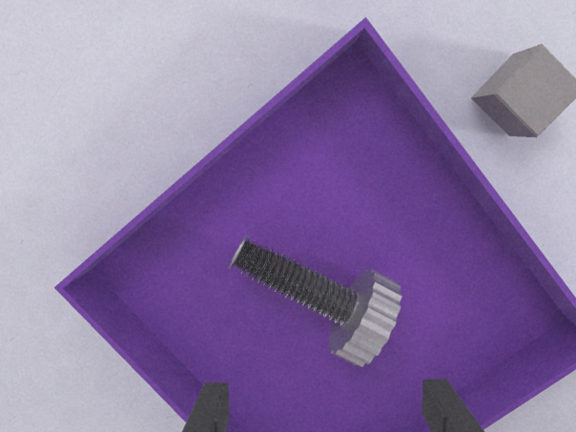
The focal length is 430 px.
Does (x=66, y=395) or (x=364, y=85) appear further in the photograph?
(x=66, y=395)

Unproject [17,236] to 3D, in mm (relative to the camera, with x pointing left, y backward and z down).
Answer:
(157, -250, 12)

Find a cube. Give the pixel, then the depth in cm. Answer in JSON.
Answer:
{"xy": [528, 92], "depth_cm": 19.4}

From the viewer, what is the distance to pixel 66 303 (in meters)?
0.258

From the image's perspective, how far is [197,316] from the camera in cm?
25.3

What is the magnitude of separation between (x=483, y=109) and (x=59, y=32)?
22.6 cm

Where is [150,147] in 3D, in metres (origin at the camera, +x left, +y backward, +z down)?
(0.076, -0.236, -0.038)

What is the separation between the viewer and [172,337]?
256 mm

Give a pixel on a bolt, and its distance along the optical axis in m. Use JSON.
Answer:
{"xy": [347, 307], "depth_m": 0.215}

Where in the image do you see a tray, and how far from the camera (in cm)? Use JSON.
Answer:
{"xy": [340, 217], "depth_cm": 23.7}

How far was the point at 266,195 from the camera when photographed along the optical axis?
0.236 metres

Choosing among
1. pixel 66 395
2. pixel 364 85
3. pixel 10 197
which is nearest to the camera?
pixel 364 85

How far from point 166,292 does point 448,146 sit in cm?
17.4

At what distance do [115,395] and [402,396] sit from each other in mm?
178

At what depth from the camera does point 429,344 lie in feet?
0.823

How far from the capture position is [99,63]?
0.228 metres

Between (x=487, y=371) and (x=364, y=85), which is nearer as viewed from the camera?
(x=364, y=85)

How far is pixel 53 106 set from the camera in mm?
234

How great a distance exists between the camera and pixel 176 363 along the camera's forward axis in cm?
25.5

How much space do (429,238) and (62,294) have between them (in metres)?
0.197
